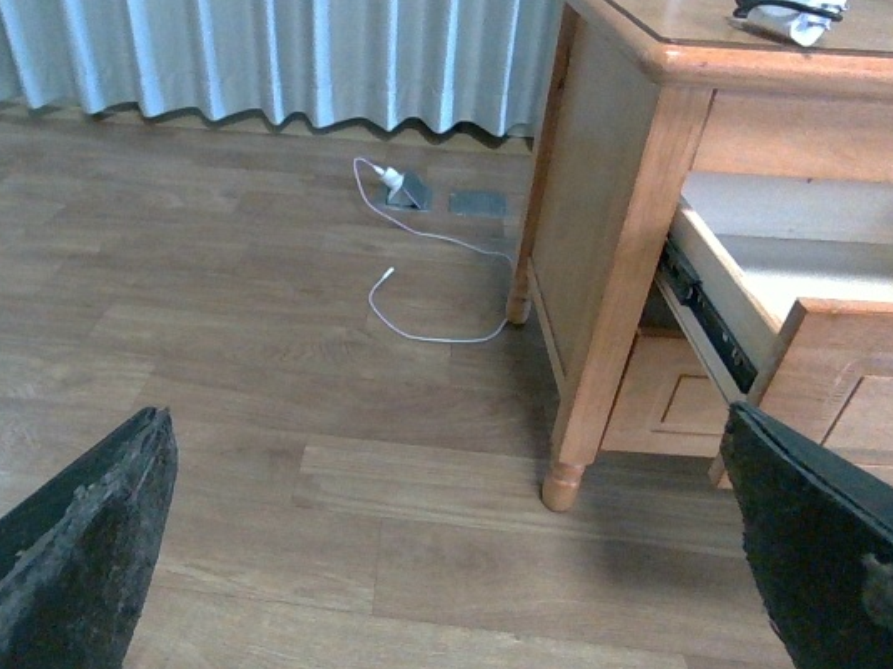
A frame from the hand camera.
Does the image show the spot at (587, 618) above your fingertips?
No

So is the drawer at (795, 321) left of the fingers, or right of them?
Right

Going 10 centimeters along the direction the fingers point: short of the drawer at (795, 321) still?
Yes

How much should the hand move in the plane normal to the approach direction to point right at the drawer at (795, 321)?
21.9 centimeters right, 11.7 centimeters down

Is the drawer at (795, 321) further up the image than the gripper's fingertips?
Yes

